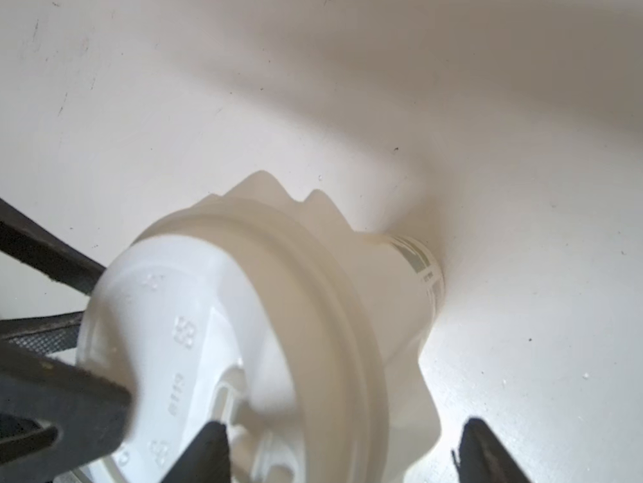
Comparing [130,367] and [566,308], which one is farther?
[566,308]

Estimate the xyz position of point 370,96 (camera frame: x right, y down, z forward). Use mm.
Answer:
(32, -87, 268)

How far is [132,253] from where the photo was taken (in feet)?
0.392

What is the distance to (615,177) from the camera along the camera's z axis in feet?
0.722

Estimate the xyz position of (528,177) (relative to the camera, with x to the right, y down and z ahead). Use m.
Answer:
(0.116, -0.034, 0.236)

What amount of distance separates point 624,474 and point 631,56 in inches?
7.90

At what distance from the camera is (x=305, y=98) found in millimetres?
285

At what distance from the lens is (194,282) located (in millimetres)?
110

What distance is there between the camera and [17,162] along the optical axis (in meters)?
0.398

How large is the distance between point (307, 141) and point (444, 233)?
10.5 centimetres

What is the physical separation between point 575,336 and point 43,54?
1.511 ft

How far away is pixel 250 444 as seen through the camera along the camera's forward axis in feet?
0.339

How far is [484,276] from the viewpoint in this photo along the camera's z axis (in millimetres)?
248

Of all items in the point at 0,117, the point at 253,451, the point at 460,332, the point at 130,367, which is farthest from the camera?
the point at 0,117

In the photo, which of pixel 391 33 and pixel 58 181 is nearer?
pixel 391 33

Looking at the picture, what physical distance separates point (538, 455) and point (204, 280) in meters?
0.223

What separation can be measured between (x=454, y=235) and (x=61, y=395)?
0.206 metres

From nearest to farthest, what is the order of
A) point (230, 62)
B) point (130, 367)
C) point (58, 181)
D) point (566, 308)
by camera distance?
point (130, 367), point (566, 308), point (230, 62), point (58, 181)

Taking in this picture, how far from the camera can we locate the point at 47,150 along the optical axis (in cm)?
38.2

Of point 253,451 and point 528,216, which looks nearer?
point 253,451

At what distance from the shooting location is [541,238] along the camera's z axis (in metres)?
0.235

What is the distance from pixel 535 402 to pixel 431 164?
0.136 meters

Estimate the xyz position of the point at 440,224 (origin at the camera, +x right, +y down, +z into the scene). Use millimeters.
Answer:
(72, -10, 256)
